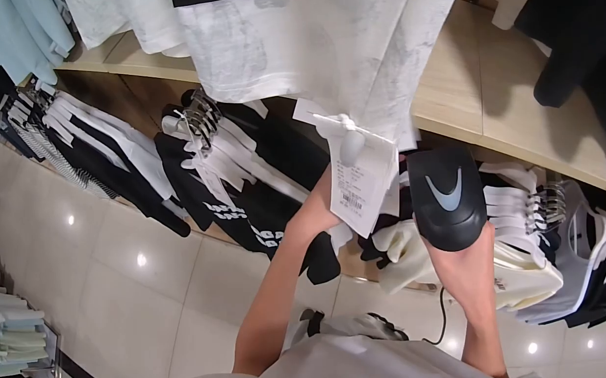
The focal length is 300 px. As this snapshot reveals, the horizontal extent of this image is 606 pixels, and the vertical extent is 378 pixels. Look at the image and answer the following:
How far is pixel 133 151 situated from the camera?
0.765m

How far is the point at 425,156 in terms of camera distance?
0.894 ft

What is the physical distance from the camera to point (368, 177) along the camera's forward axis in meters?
0.243

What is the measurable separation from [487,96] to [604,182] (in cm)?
24.2

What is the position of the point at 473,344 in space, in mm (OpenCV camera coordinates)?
(210, 204, 302)

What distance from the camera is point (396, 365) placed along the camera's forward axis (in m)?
0.308

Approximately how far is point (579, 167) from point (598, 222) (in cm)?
52.5

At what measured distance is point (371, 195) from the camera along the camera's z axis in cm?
26.4

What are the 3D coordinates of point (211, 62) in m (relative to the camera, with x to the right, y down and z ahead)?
(-0.062, -0.080, 0.176)

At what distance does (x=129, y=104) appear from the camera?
1.085 metres

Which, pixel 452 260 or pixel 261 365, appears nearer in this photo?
pixel 452 260

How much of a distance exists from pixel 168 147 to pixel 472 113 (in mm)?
644

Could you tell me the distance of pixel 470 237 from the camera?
0.247 m

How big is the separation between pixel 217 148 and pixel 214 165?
0.105 ft

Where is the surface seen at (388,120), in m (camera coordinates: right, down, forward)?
(0.047, -0.039, 0.161)

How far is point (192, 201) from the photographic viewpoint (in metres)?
0.808

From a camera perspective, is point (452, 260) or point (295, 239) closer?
point (452, 260)

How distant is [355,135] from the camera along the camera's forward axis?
0.586 feet

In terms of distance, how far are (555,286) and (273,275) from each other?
66.8 cm

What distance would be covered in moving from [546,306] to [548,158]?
0.710 m
